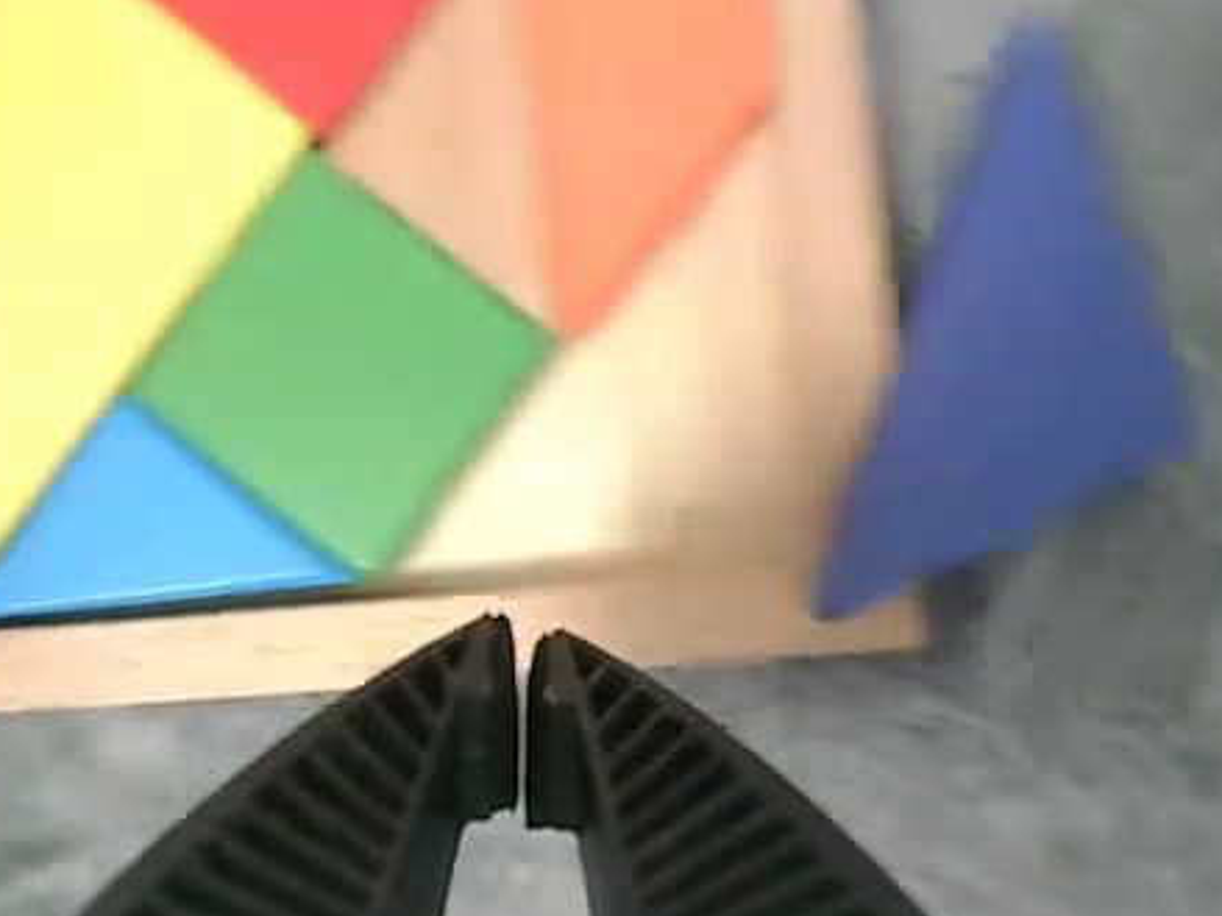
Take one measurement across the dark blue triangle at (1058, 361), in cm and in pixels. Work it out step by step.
Real span ≈ 3.3 cm
Endpoints: (908, 311), (1185, 404)
Span in pixels = √((1185 - 908)² + (404 - 311)²) = 292 px
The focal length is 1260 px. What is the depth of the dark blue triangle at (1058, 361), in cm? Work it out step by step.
Depth = focal length × real span / span in pixels = 1260 × 3.3 / 292 = 14.2 cm
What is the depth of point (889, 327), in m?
0.146
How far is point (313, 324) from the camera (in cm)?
15.2
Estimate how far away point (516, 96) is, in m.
0.148
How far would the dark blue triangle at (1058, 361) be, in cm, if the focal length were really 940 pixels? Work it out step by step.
Depth = focal length × real span / span in pixels = 940 × 3.3 / 292 = 10.6 cm
